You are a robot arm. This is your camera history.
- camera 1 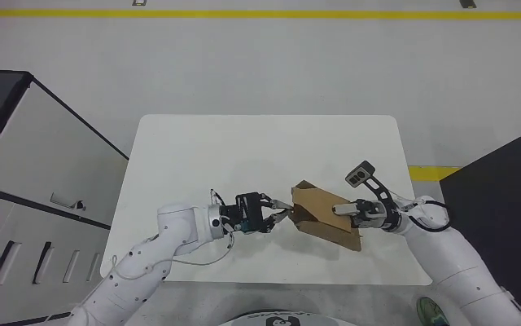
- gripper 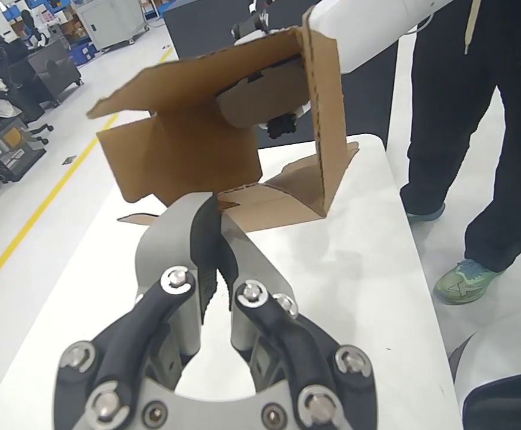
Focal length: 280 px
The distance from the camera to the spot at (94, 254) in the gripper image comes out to 50.5 centimeters.
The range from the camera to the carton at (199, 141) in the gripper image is 16.7 centimeters.
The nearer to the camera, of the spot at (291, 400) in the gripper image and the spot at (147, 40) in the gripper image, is the spot at (291, 400) in the gripper image.
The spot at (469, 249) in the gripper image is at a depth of 97.6 centimeters.
